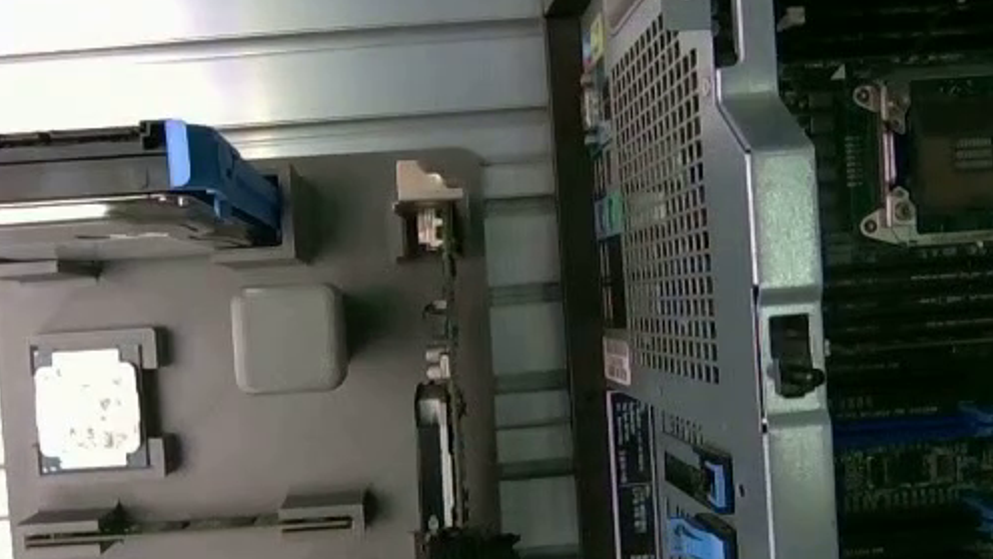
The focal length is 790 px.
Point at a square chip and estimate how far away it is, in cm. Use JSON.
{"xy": [975, 159], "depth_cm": 33.5}
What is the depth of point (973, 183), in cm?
33.6
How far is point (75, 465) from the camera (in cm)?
33.5
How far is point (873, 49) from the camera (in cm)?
33.4
